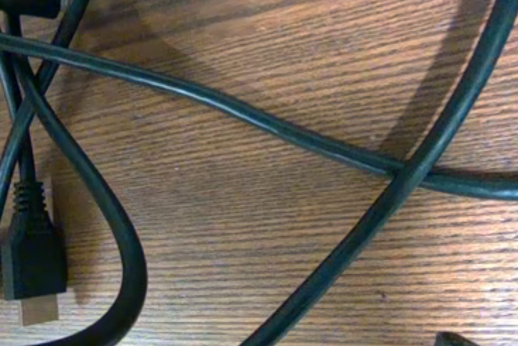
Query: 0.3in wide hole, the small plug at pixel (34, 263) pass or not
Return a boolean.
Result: false
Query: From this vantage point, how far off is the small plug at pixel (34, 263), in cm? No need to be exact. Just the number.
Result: 16
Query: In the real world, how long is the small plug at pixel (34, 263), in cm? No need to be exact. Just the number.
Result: 4
